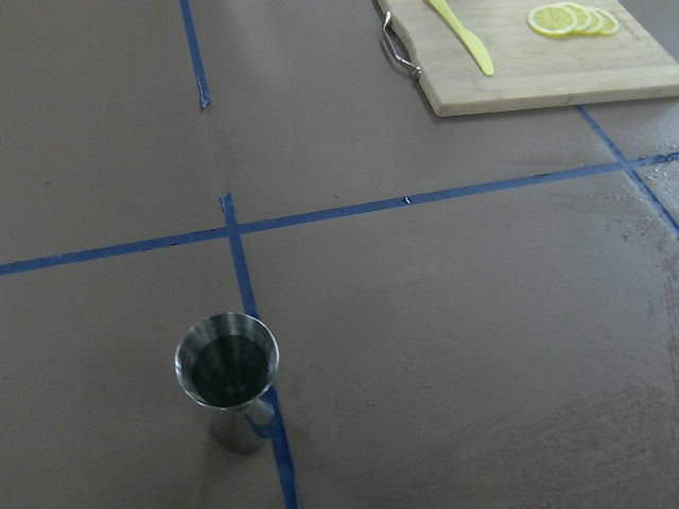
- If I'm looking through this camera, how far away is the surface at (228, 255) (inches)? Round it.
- The camera is 16 in from the surface at (228, 255).
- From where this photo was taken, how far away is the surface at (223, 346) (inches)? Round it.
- I'd say 10 in.
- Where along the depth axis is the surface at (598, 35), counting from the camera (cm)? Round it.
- It's about 60 cm away.
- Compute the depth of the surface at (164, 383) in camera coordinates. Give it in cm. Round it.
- 34 cm.
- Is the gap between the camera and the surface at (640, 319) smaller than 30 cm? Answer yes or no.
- No
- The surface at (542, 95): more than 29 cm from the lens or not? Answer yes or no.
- Yes
